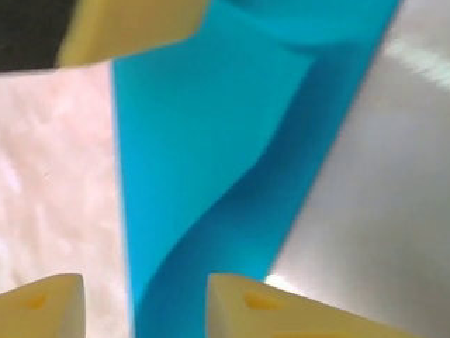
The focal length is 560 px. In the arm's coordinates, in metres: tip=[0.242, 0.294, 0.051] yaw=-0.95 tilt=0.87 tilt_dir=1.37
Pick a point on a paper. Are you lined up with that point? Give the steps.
Paper: at (258, 169)
Going straight down, the gripper lands at: (264, 266)
Offset right in the picture ≈ 0.000 m
Offset up in the picture ≈ 0.022 m
Picture right, in the arm's axes = (cos(yaw), sin(yaw)) = (cos(-0.95), sin(-0.95)) = (0.582, -0.813)
Picture up, in the arm's axes = (-sin(yaw), cos(yaw)) = (0.813, 0.582)
Move = offset right × picture right + offset up × picture up = 0.000 × (0.582, -0.813) + 0.022 × (0.813, 0.582) = (0.018, 0.013) m
Goal = tip + move = (0.242, 0.294) + (0.018, 0.013) = (0.260, 0.307) m
Length of the move = √(0.018² + 0.013²) = 0.022 m
Lined up (within 0.02 m)? 0.022 ≥ 0.02, so no
